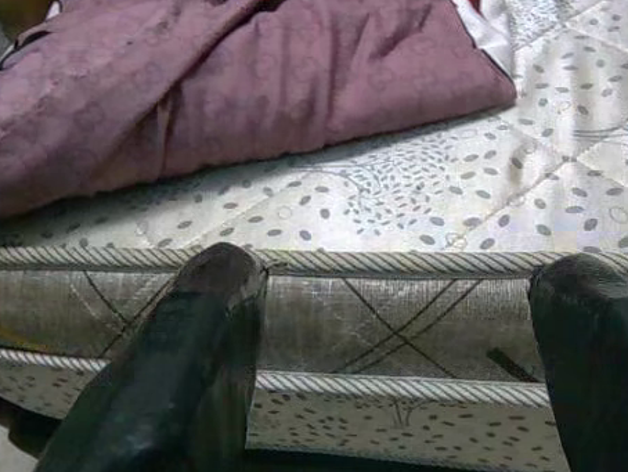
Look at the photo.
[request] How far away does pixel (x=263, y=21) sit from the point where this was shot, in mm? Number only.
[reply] 316
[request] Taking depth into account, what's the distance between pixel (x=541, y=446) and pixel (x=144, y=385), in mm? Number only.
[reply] 325
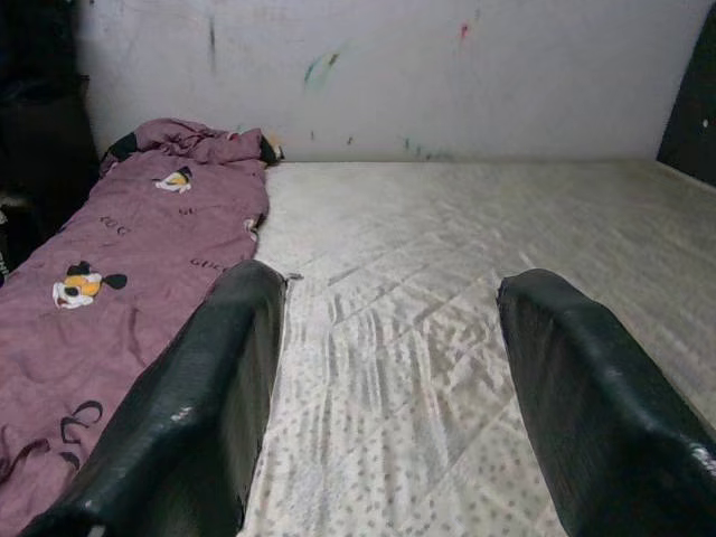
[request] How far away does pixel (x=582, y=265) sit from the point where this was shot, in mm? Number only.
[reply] 903
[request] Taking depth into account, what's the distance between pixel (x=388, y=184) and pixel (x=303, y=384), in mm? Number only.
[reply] 791
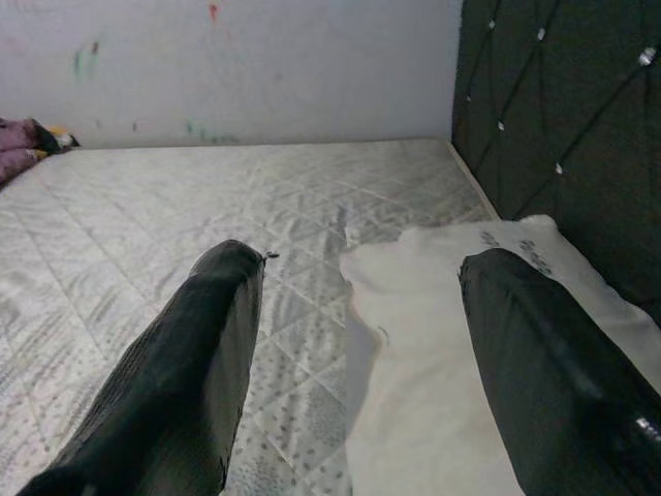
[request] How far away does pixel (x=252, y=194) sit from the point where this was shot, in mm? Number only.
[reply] 1031
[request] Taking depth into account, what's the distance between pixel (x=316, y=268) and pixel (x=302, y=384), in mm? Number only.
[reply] 255
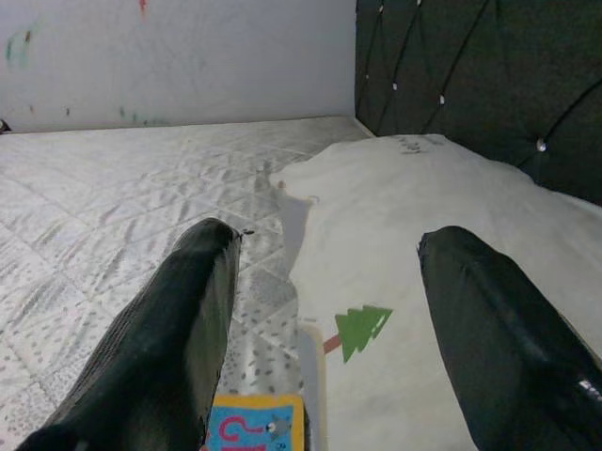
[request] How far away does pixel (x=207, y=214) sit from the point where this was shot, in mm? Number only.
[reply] 719
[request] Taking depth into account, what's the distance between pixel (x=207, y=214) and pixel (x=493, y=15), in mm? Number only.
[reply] 559
